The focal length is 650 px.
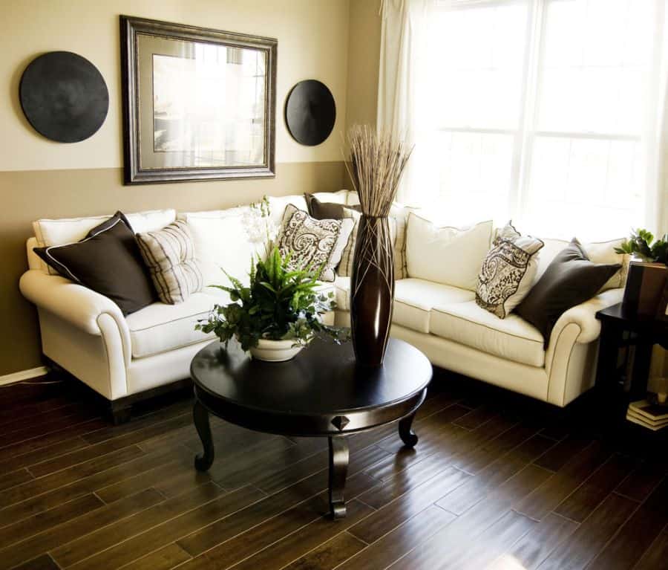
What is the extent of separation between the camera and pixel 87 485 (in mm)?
2740

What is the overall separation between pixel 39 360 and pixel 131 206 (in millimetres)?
1075

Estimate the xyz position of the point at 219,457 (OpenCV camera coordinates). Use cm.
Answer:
(-52, 79, 299)

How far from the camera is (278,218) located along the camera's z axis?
452 centimetres

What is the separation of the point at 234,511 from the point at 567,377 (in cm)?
177

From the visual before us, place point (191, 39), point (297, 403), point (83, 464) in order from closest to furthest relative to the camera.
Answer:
point (297, 403), point (83, 464), point (191, 39)

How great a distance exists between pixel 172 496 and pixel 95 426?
0.80 metres

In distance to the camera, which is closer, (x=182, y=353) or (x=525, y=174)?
(x=182, y=353)

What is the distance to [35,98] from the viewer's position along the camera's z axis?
3.56 m

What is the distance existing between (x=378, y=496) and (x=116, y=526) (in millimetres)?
1042

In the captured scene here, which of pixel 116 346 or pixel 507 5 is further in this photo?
pixel 507 5

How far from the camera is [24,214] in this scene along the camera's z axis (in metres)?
3.65

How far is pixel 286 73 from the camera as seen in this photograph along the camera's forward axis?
4.88 m

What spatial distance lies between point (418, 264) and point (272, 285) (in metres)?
1.91

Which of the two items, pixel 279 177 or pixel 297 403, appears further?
pixel 279 177

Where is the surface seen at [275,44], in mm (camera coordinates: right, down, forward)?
(-420, -1735, 4715)

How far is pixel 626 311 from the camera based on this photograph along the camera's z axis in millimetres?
3299

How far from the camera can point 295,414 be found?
2371 mm

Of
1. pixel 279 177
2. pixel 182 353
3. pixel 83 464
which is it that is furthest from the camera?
pixel 279 177

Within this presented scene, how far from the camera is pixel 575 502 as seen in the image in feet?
9.02

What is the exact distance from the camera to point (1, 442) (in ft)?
10.1

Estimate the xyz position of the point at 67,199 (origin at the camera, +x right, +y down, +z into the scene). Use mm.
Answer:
(-1553, -497, 3805)

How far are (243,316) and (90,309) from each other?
2.81 ft
